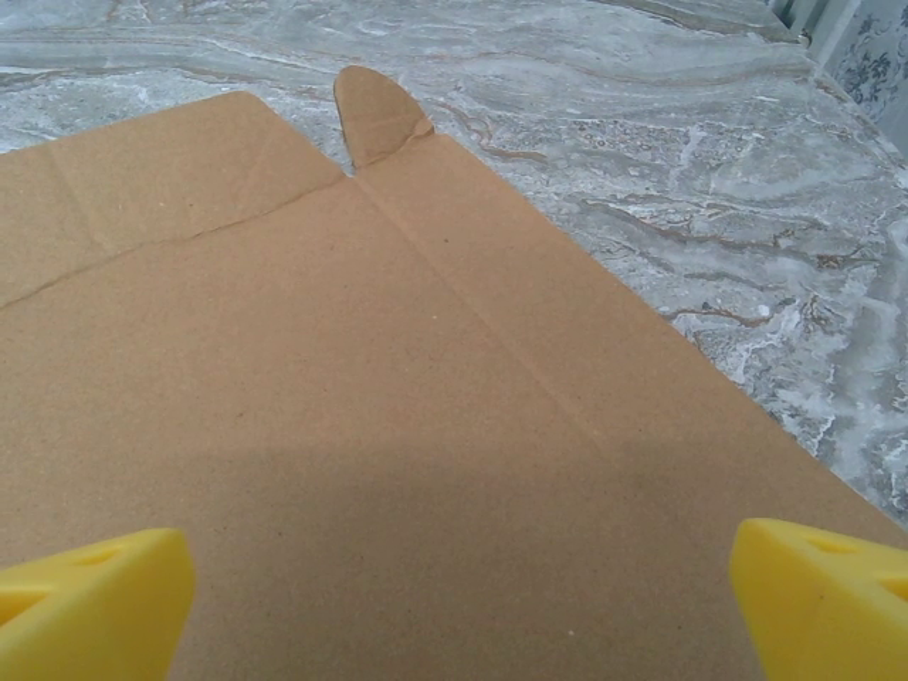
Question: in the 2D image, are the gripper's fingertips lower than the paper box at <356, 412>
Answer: yes

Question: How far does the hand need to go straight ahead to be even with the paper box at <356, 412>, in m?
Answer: 0.075 meters

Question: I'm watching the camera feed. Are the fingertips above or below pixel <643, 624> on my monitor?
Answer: above

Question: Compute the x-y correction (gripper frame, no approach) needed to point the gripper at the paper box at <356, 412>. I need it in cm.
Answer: 3.1 centimeters to the left, then 2.0 centimeters down

